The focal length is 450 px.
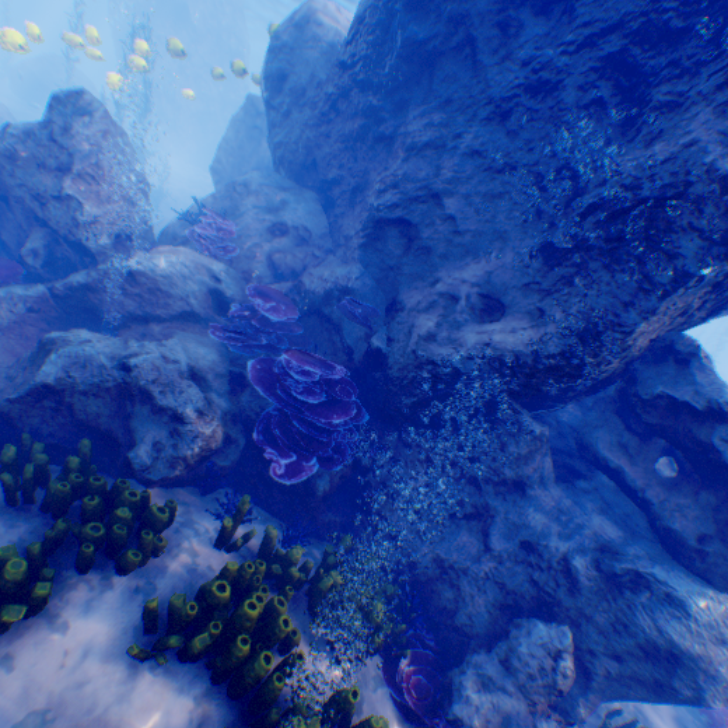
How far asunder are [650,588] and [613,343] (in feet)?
10.2

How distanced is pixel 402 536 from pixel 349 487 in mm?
1313

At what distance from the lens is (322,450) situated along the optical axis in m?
6.31

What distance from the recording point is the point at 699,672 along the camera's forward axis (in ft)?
17.7

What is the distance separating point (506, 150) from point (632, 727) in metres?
9.13

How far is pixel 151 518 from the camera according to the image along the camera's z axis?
4.70 meters

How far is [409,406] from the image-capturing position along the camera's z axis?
6.42m

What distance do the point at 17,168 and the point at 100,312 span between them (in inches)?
115

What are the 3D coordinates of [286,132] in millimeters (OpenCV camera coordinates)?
(-1824, -5402, 10791)

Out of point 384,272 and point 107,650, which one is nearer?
point 107,650

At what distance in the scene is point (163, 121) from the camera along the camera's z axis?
1375 inches

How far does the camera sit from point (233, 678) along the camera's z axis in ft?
12.9

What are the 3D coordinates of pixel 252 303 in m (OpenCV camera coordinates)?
(-1.99, -1.07, 8.07)

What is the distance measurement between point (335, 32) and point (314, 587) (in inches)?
443

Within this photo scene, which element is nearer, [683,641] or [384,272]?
[683,641]

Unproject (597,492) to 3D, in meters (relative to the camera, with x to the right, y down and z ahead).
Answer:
(3.52, 1.95, 6.72)

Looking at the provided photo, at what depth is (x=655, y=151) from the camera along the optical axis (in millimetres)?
4968

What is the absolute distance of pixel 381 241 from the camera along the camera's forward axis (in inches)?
323

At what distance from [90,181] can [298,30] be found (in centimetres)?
598

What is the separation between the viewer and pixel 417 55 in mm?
7856

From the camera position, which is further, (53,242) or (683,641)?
(53,242)

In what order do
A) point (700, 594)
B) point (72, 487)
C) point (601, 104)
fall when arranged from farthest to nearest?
point (601, 104), point (700, 594), point (72, 487)

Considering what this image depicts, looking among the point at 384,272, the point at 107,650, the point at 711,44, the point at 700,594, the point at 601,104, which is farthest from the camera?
the point at 384,272
